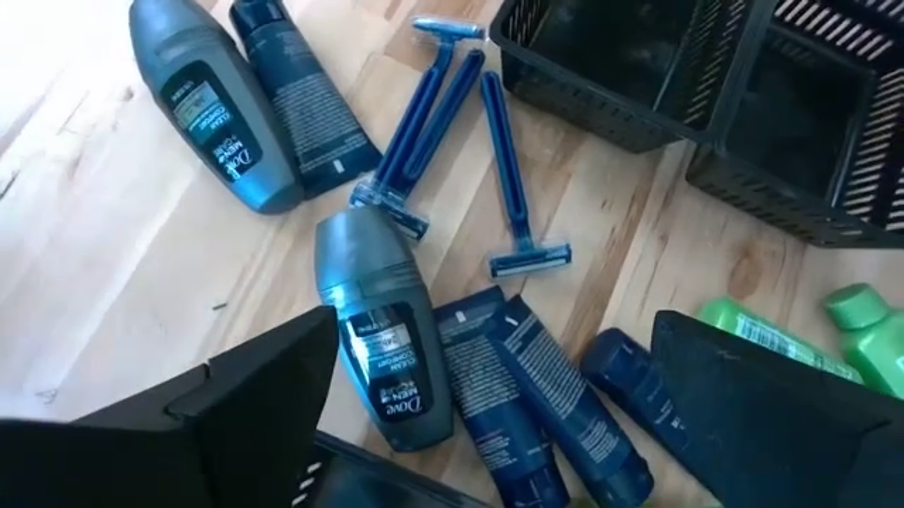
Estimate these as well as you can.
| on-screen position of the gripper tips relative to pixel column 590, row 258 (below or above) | Below |
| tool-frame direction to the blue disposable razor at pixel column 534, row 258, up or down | Down |
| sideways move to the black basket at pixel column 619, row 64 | Right: 9 centimeters |
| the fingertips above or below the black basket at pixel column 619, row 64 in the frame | Below |
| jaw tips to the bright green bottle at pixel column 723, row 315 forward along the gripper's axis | 10 centimeters |
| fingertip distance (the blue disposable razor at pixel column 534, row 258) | 12 centimeters |
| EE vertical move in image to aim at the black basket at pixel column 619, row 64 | Up |
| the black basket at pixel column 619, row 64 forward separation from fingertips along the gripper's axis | 19 centimeters |
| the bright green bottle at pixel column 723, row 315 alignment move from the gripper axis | Right: 12 centimeters, then down: 5 centimeters |
